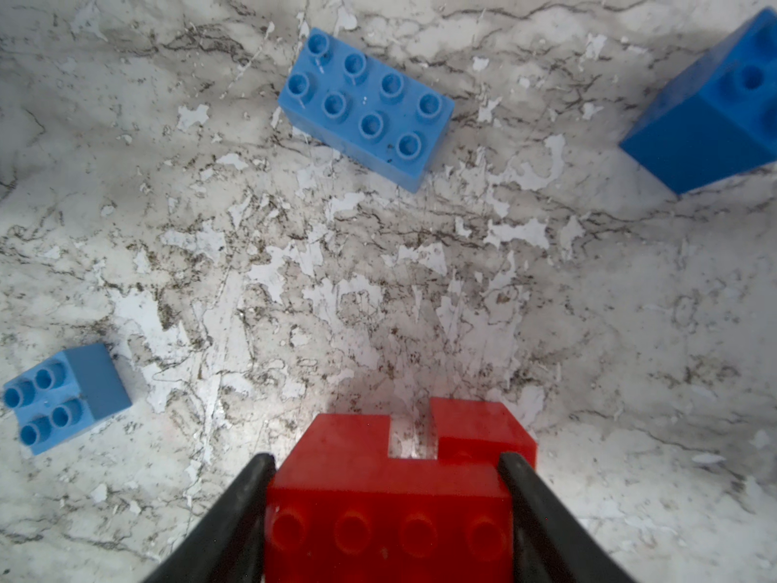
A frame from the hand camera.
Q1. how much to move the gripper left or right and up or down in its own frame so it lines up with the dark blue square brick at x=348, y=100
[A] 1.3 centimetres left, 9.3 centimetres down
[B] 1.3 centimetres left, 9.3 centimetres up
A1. B

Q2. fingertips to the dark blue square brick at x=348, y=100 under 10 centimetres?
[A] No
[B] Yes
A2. A

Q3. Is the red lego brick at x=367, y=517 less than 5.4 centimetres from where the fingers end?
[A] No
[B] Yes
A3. B

